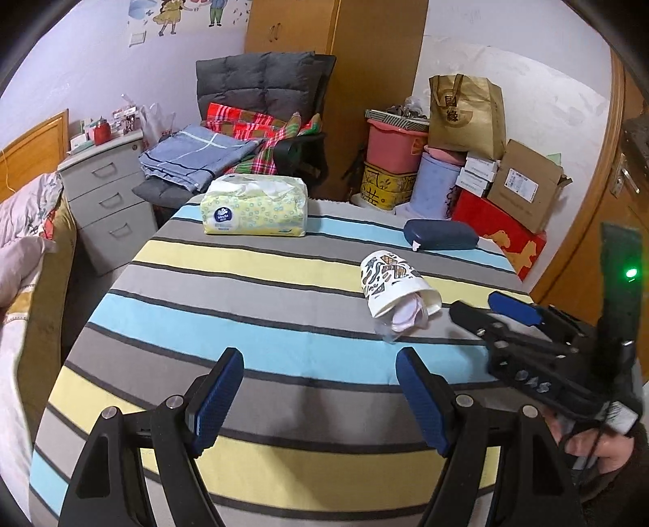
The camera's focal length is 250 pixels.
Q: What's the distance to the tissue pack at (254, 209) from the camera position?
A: 272mm
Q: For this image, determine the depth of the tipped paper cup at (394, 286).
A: 205mm
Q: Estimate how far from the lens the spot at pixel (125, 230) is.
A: 795mm
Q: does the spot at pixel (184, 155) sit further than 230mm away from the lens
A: Yes
